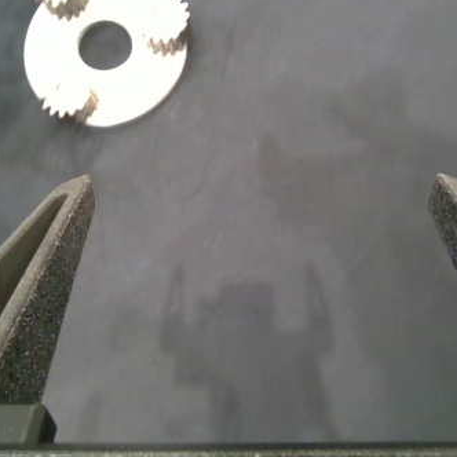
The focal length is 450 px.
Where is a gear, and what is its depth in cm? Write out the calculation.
Position in the image: (167, 22)
Opposite edges: (149, 20), (186, 25)
Apparent span = √((186 - 149)² + (25 - 20)²) = 37 px
Physical span ≈ 3.0 cm
Distance from the camera = focal length × physical span / apparent span = 450 × 3.0 / 37 = 36.5 cm
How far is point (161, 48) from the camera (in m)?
0.373
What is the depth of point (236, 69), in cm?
37.4
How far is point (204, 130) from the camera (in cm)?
36.9
